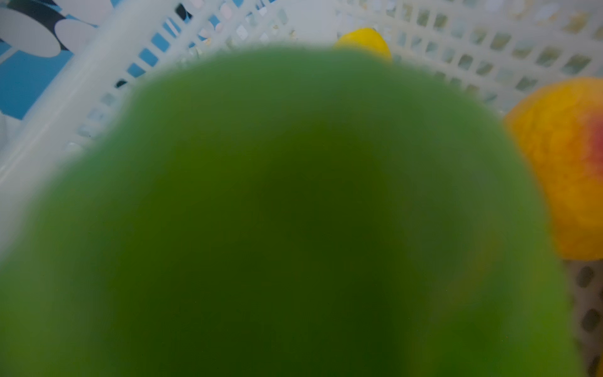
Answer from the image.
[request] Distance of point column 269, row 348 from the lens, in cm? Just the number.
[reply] 7.9
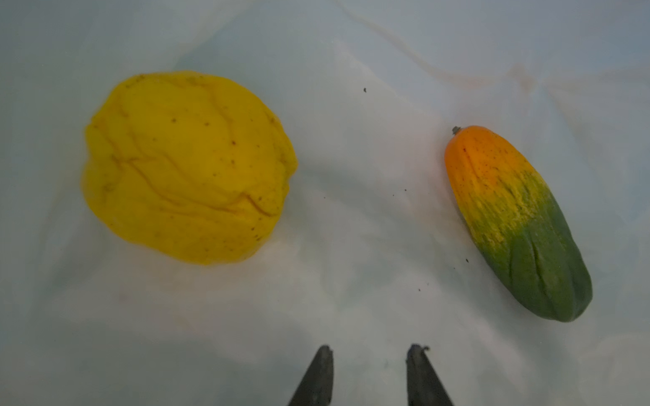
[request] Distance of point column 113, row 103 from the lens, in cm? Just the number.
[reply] 10.4
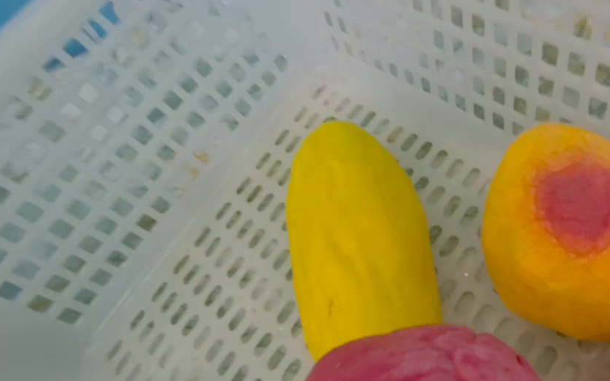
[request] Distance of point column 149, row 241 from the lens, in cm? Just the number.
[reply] 27.9
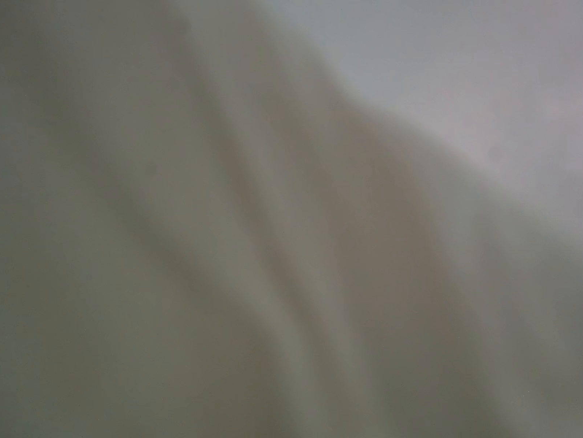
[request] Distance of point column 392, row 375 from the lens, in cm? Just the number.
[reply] 16.8
